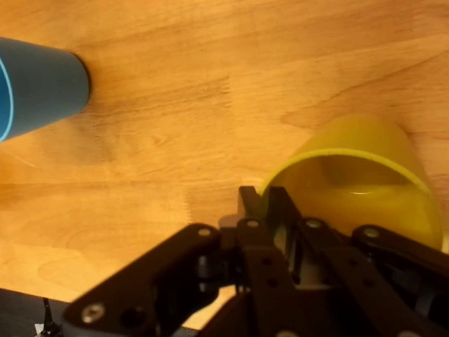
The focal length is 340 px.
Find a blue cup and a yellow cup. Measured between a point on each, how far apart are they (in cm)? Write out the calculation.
Blue cup: pixel (16, 85), depth ≈ 22.2 cm
Yellow cup: pixel (352, 177), depth ≈ 20.5 cm
Gap in the image plane ≈ 21.8 cm
Depth gap = 22.2 − 20.5 = 1.7 cm
Straight-line distance = √(gap in the image plane² + depth gap²) = √(21.8² + 1.7²) = 21.9 cm
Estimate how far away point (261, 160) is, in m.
0.246
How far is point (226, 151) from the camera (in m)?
0.256
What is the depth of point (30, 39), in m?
0.312
